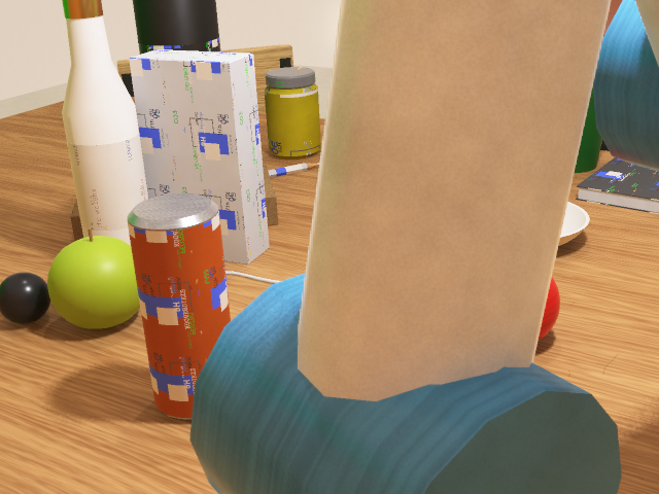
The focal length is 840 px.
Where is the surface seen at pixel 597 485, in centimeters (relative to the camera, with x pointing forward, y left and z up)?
(24.9, -8.0, -7.1)

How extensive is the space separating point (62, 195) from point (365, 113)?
784 millimetres

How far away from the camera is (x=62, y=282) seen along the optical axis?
1.995 feet

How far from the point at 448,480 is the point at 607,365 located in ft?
1.271

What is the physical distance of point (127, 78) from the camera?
1972 millimetres

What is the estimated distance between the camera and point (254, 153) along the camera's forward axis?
0.725 meters

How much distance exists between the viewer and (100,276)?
606 mm

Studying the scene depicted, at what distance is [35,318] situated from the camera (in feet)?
2.125

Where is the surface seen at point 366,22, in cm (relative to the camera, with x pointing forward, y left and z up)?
(21.4, -0.9, 5.7)

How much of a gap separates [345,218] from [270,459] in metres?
0.074

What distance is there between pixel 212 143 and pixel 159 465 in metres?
0.306

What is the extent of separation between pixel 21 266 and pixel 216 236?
343 millimetres

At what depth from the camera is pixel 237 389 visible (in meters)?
0.264

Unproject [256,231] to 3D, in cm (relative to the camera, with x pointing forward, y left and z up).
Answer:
(74.5, 6.4, 1.4)

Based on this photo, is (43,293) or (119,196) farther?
(119,196)

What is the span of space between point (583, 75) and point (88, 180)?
0.558 meters

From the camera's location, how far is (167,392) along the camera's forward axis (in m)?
0.516

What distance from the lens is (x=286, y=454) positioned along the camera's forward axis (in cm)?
23.8

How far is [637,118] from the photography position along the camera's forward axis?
36.9cm
